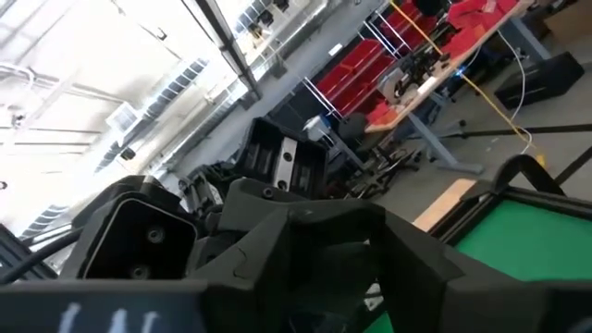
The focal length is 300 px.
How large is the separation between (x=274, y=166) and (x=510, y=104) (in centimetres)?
322.9

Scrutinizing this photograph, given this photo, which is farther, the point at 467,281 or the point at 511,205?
the point at 511,205

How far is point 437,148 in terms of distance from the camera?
2.603m

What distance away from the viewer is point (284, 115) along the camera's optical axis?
4.339 m

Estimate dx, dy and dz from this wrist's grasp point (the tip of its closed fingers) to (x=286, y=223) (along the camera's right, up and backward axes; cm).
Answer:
(-1.4, 0.2, 1.6)

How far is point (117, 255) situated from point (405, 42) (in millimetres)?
4574

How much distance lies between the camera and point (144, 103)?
3643 millimetres

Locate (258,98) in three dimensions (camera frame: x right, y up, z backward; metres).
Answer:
(-0.570, 1.062, -4.502)

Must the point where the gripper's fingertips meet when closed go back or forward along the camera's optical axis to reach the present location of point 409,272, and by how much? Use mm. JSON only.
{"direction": "back", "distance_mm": 36}

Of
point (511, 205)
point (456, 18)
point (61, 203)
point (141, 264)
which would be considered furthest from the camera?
point (61, 203)

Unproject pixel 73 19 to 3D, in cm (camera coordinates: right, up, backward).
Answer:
(-178.1, 119.6, -238.2)

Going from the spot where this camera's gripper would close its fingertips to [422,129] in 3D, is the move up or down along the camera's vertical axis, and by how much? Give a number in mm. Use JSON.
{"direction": "up", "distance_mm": 362}

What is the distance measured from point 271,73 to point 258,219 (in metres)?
4.606

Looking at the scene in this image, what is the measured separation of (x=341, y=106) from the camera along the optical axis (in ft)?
13.328

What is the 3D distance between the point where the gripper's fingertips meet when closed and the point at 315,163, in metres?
0.091

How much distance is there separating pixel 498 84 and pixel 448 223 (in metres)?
3.250

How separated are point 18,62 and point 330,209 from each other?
3.235m

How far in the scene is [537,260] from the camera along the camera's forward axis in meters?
0.406

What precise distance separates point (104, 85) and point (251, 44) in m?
1.932

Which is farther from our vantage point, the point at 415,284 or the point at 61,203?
the point at 61,203

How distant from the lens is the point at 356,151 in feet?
12.308

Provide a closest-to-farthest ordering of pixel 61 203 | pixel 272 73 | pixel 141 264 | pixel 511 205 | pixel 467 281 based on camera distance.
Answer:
pixel 467 281 → pixel 141 264 → pixel 511 205 → pixel 61 203 → pixel 272 73

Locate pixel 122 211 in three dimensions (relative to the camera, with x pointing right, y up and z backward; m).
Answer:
(-0.081, -0.019, -0.139)

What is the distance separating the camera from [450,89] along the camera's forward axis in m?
3.810

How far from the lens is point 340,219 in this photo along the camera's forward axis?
91 millimetres

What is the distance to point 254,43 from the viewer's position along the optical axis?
4.219m

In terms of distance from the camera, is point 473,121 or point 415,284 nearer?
point 415,284
